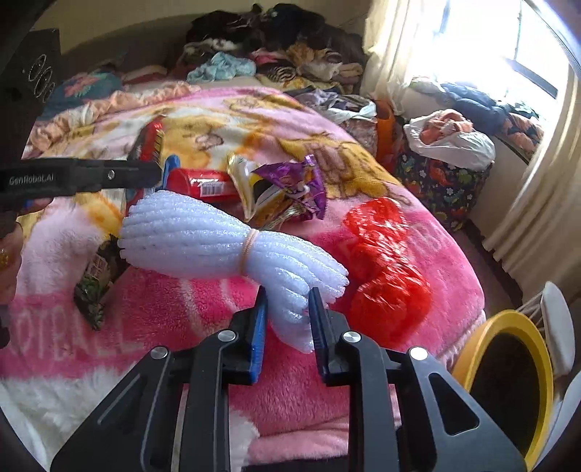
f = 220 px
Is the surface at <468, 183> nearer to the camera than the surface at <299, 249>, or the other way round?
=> The surface at <299, 249> is the nearer one.
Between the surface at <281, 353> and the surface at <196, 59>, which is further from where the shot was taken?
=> That would be the surface at <196, 59>.
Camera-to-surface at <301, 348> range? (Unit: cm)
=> Its depth is about 11.2cm.
